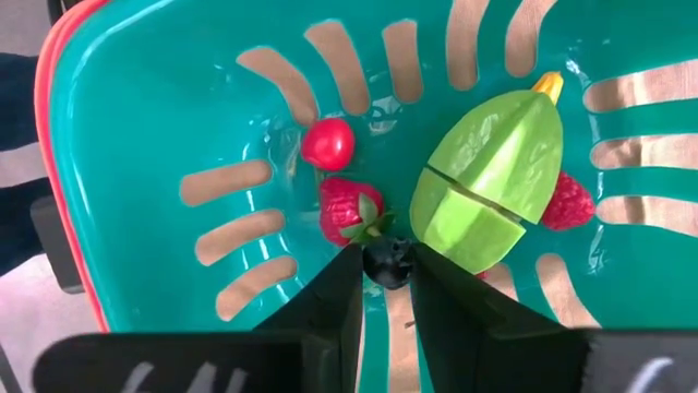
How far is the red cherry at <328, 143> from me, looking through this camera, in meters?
Estimated at 0.16 m.
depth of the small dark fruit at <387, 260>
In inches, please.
It's 4 in away.
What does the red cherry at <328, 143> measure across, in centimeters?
About 2 cm across.
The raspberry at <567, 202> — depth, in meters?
I'd say 0.16 m.
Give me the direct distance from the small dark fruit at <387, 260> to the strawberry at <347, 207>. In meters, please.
0.06 m or so.
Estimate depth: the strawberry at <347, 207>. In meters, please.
0.16 m from the camera.
